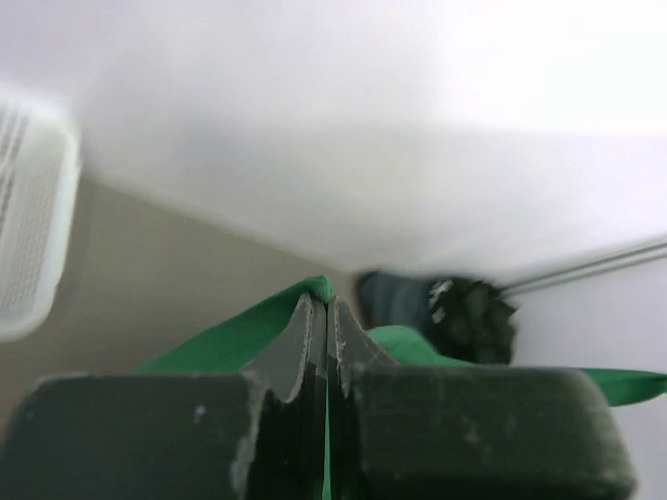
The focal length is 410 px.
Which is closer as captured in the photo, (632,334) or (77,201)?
(77,201)

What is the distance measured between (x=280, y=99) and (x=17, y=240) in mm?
338

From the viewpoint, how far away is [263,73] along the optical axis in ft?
1.369

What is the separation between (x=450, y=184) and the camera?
0.599 m

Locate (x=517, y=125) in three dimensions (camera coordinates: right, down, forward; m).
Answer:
(0.218, -0.151, 0.485)

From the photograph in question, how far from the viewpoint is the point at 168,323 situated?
592mm

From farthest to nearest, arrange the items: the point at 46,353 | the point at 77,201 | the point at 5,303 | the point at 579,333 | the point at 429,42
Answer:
the point at 579,333 > the point at 77,201 > the point at 46,353 > the point at 5,303 > the point at 429,42

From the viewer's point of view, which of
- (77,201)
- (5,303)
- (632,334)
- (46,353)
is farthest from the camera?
(632,334)

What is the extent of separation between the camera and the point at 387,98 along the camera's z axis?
1.471 ft

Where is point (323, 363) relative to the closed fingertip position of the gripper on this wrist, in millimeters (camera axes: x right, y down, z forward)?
(1, 5, -63)

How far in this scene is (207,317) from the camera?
0.638 metres

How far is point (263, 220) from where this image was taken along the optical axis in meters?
0.695

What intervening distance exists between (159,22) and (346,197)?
340 mm

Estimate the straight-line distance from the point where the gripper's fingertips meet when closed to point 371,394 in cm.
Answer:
11.6

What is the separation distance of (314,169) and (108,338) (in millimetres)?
352

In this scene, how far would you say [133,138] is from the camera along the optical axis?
1.655 ft

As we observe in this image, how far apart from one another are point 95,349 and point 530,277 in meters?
0.848

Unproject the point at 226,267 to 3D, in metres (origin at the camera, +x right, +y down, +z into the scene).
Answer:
(-0.182, 0.025, 0.690)

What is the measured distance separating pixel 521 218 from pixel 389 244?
234 mm

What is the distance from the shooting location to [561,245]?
2.552 ft

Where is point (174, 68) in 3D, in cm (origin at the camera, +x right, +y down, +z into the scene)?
(-16.2, -18.6, 41.1)

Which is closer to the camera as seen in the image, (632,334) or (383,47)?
(383,47)

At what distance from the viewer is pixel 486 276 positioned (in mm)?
922

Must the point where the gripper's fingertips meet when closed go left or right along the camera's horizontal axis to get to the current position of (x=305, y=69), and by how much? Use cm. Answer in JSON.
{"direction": "left", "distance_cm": 2.6}

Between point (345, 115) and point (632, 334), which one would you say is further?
point (632, 334)

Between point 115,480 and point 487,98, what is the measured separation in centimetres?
49.2

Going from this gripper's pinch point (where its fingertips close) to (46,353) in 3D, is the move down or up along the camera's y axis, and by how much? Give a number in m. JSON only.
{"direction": "down", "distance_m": 0.102}
